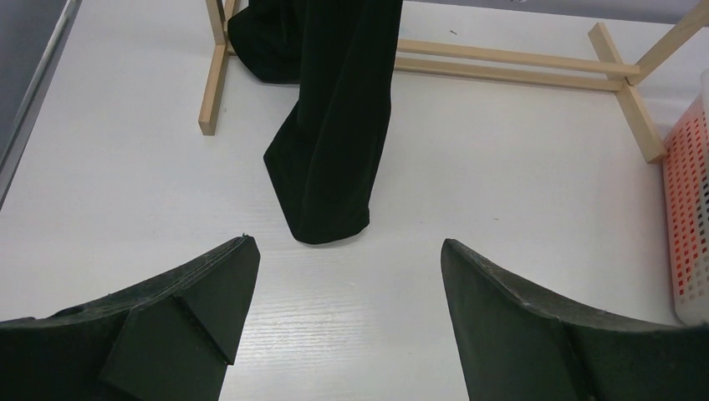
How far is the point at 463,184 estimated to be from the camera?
0.43 metres

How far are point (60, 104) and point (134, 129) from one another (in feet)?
0.29

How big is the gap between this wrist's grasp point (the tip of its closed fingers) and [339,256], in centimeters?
22.5

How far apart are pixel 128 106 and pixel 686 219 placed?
2.147ft

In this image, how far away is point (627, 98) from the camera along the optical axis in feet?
1.78

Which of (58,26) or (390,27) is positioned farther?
(58,26)

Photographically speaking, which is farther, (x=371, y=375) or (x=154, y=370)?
(x=371, y=375)

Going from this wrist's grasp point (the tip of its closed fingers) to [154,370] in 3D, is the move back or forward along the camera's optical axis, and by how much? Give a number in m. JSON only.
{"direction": "back", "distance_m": 0.073}

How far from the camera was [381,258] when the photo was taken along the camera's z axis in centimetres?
37.7

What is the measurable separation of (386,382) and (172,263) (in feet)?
0.75

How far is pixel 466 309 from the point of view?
11.2 cm

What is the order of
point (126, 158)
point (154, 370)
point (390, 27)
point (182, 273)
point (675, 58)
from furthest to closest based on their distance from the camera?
point (675, 58) > point (126, 158) > point (390, 27) > point (182, 273) > point (154, 370)

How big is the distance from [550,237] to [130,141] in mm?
488

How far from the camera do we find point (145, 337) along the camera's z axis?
0.242 feet

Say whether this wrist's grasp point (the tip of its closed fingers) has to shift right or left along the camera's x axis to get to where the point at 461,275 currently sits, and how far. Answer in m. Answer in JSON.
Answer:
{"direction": "right", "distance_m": 0.038}

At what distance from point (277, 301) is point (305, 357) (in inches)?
2.24

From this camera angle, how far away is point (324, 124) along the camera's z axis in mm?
255

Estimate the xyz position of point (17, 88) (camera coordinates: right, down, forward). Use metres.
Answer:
(-0.395, -0.135, 0.416)

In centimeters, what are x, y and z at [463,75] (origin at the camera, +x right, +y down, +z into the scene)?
(15.0, -18.6, 51.9)

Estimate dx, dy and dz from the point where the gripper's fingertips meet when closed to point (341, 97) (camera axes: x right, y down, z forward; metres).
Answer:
(-0.007, -0.085, 0.083)

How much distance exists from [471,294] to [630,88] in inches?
23.92

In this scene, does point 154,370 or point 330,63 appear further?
point 330,63

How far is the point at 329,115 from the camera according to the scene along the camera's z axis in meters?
0.25

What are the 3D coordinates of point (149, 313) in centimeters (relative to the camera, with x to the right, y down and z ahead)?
(-4.4, 2.3, 7.5)

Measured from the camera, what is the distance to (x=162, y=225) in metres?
0.36

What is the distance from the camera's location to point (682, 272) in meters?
0.39

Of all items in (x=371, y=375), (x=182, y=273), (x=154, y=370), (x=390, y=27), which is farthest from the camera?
(x=371, y=375)
